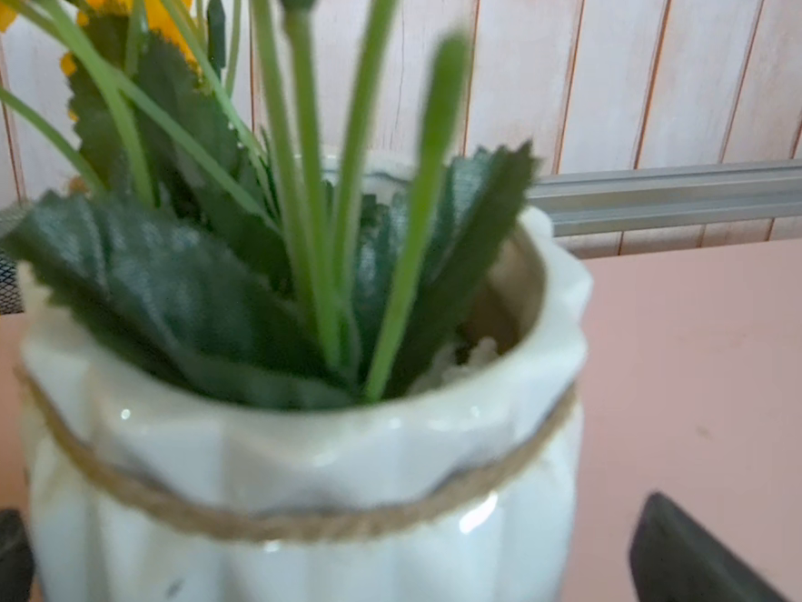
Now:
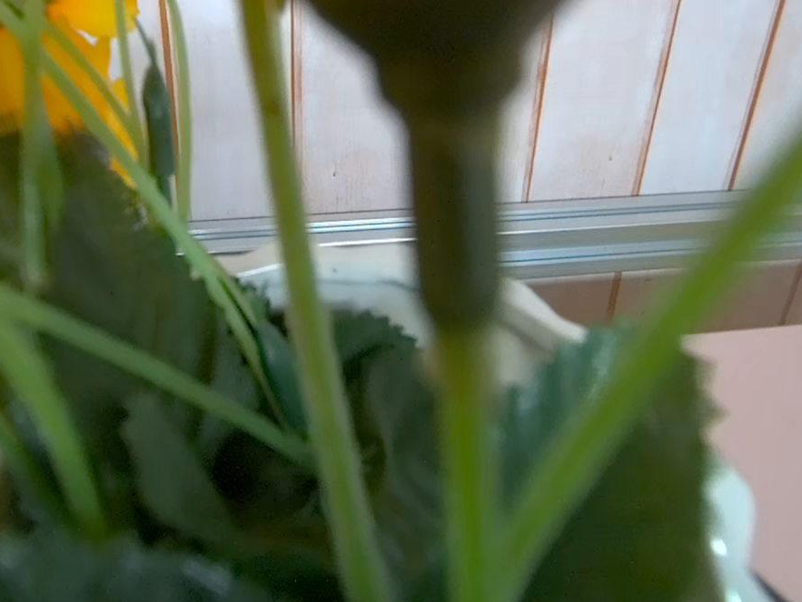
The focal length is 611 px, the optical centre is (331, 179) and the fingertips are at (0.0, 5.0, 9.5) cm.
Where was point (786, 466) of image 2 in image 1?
[649, 337]
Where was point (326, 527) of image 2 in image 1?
[286, 257]
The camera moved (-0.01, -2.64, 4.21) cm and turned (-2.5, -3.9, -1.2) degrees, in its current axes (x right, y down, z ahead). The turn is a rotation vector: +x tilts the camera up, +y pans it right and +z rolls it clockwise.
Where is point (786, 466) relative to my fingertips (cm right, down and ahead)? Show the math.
Same point in image 1: (649, 337)
Lens distortion: small
Without the rotation = (649, 337) rotated by (2.5, 3.9, 1.2) degrees = (697, 322)
Shift in y = 322 - 466 = -144 px
Pixels from centre = 322 - 179 = 143 px
Depth = (focal length · move down - pixels from centre · move ahead) / shift = (611 · (-2.64) - 143 · 4.21) / (-144) = (-1613.04 - 602.03) / (-144) = -2215.07 / (-144) = 15.4 cm
Right of the camera ≈ 11.5 cm
Down from the camera ≈ 6.7 cm
Offset = (right, down, depth) - fingertips = (11.5, 6.7, 15.4) - (0.0, 5.0, 9.5) = (11.5, 1.7, 5.9) cm
Is that point where the fingertips would close? no
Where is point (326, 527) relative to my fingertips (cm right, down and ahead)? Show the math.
Same point in image 1: (286, 257)
Lens distortion: small
Without the rotation = (286, 257) rotated by (2.5, 3.9, 1.2) degrees = (326, 229)
Shift in y = 229 - 527 = -298 px
Pixels from centre = 229 - 179 = 50 px
Depth = (focal length · move down - pixels from centre · move ahead) / shift = (611 · (-2.64) - 50 · 4.21) / (-298) = (-1613.04 - 210.5) / (-298) = -1823.54 / (-298) = 6.1 cm
Right of the camera ≈ 0.0 cm
Down from the camera ≈ 3.2 cm
Offset = (right, down, depth) - fingertips = (0.0, 3.2, 6.1) - (0.0, 5.0, 9.5) = (0.0, -1.8, -3.4) cm
Is that point where the fingertips would close? no
